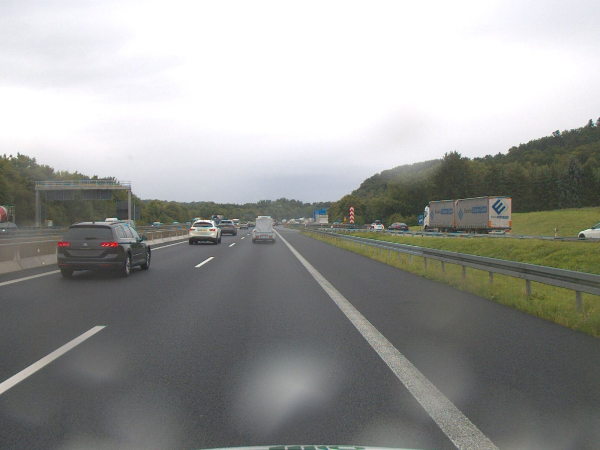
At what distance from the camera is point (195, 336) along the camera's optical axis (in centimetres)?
823

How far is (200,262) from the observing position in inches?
904

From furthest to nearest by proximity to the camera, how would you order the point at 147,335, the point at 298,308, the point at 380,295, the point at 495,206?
1. the point at 495,206
2. the point at 380,295
3. the point at 298,308
4. the point at 147,335

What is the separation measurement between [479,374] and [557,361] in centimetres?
125

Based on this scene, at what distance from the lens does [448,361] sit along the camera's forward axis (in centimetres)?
687

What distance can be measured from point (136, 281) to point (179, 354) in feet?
28.3

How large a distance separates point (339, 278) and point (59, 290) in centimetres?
745

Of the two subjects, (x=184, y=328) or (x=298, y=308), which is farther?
(x=298, y=308)

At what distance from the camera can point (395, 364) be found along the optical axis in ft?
21.9

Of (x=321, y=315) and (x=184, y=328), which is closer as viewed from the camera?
(x=184, y=328)

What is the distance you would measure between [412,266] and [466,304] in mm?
8721

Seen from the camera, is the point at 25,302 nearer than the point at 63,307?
No

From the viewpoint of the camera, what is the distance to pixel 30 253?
736 inches

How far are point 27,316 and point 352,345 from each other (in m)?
5.47

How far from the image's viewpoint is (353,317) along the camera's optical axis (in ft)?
32.8

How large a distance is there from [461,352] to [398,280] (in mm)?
9235

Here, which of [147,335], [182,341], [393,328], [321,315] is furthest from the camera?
[321,315]

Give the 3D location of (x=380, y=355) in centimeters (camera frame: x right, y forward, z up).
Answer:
(94, 716, -146)

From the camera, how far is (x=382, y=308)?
11111 mm

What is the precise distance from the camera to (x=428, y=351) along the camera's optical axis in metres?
7.38

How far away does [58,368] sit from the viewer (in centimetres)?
620

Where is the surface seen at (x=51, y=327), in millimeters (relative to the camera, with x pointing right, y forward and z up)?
(-3542, 8547, -1394)

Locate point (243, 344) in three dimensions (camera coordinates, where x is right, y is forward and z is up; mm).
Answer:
(-709, 7630, -1440)
